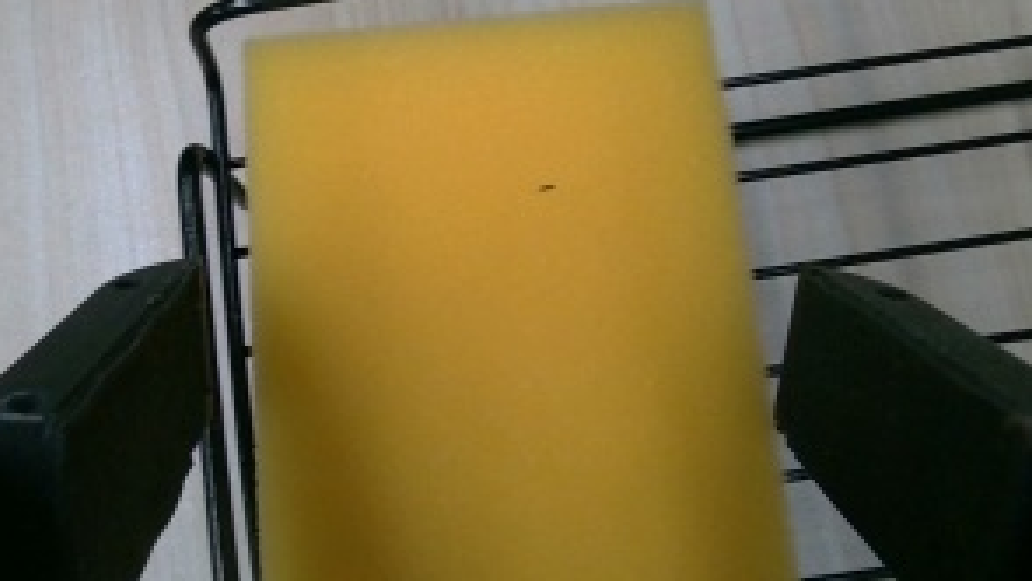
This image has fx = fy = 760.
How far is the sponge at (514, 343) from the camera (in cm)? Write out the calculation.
Real size ≈ 6.5 cm
Opposite edges: (257, 356), (753, 331)
Apparent size = √((753 - 257)² + (356 - 331)²) = 497 px
Depth = focal length · real size / apparent size = 760 · 6.5 / 497 = 9.9 cm
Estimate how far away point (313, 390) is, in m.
0.104
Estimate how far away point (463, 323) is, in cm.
10.4
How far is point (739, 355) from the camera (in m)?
0.092
